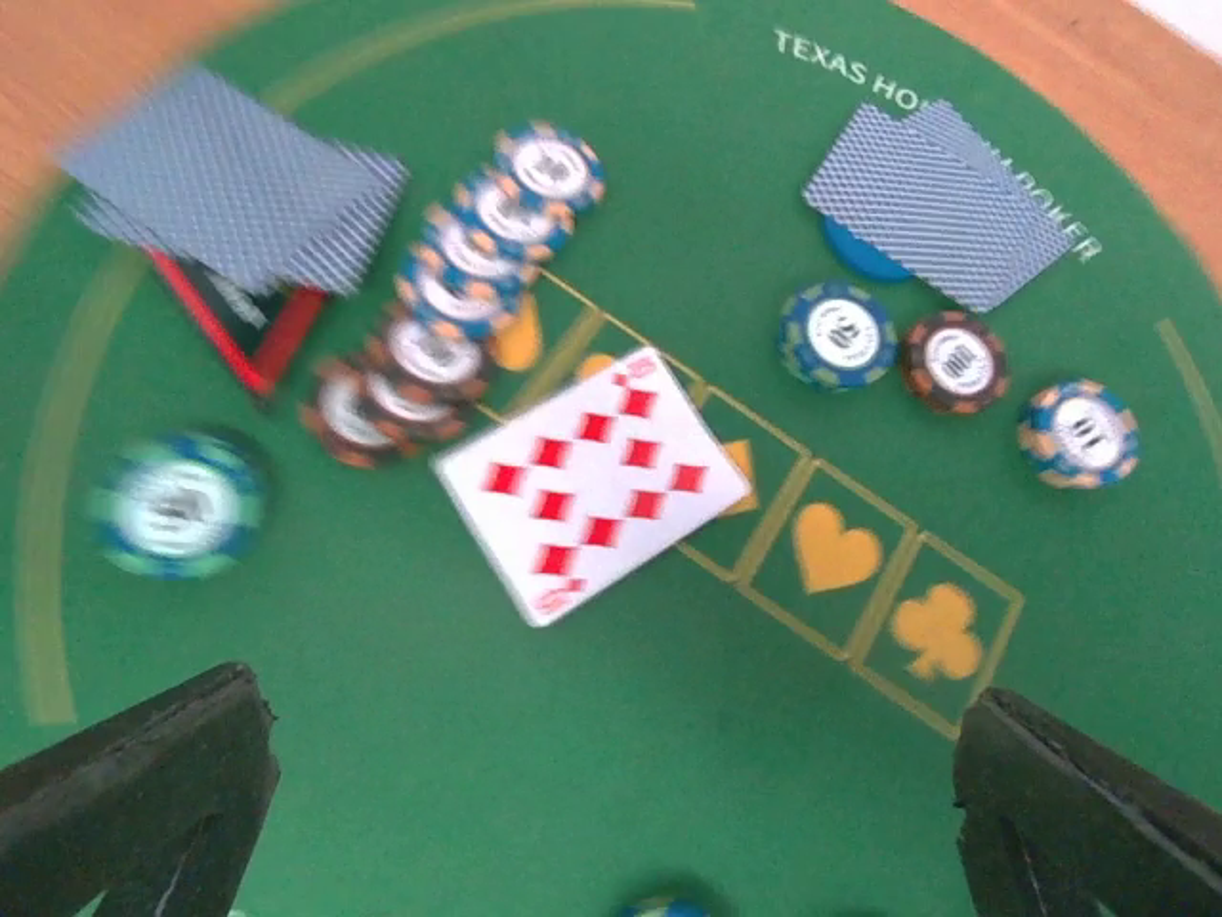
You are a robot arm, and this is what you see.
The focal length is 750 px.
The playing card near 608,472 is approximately 3.4 inches in width.
